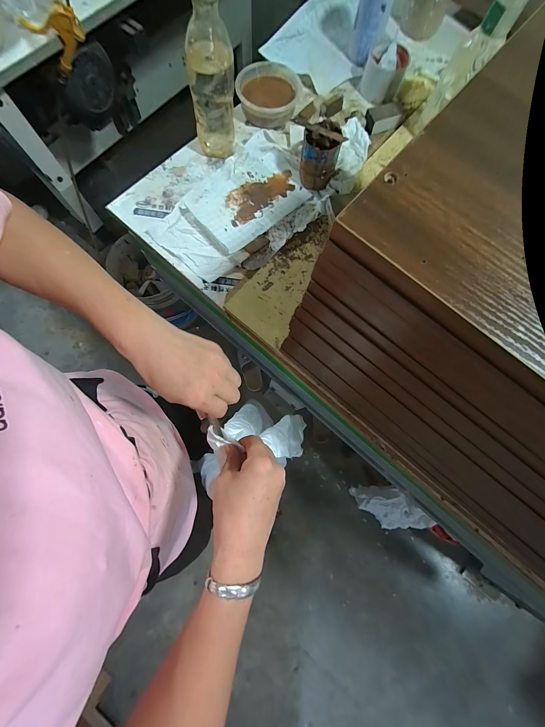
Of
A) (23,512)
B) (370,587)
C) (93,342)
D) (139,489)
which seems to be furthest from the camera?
(93,342)

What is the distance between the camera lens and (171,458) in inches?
14.49

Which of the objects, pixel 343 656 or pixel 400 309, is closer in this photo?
pixel 400 309

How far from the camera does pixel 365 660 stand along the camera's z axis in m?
1.05

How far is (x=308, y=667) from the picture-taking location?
1051mm

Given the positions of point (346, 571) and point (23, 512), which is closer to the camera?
point (23, 512)

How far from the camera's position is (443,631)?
1088 mm

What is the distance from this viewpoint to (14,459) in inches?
6.55

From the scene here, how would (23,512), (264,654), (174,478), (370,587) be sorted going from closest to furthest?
1. (23,512)
2. (174,478)
3. (264,654)
4. (370,587)

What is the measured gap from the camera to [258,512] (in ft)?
0.82

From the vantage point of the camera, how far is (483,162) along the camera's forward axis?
19.4cm

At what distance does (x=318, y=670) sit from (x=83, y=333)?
73.07 inches

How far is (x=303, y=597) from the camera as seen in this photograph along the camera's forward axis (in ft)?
3.58

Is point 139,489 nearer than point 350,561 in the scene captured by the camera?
Yes

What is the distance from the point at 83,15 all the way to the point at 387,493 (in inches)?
58.69

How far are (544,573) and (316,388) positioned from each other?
40.4 centimetres

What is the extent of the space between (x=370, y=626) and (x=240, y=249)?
1.51 metres

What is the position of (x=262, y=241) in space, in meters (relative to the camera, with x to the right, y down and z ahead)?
(-0.019, -0.216, 0.476)

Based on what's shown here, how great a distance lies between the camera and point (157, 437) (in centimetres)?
36.4

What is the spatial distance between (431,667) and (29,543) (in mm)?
1611

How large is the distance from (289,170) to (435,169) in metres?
0.44

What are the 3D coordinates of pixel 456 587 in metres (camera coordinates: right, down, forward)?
(0.795, 0.975, 1.137)

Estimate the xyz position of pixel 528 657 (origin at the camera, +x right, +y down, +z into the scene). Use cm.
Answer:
(103.2, 119.2, 106.0)
